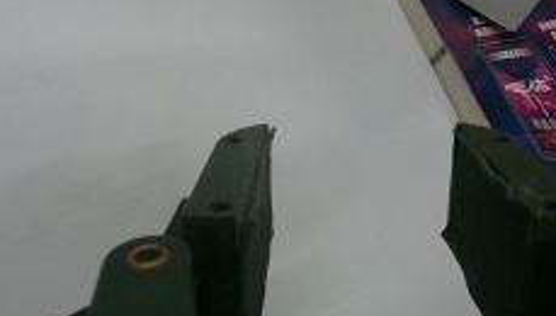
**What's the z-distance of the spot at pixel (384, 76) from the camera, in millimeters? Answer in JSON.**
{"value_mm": 206}

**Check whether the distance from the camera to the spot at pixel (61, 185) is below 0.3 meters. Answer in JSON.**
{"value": true}

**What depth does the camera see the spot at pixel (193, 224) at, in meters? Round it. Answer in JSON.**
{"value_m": 0.07}

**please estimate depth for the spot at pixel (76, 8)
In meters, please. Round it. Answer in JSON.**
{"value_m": 0.17}

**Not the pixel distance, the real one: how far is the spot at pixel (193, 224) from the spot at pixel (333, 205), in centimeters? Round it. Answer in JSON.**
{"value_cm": 10}

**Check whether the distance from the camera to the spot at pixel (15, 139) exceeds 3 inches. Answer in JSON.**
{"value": true}

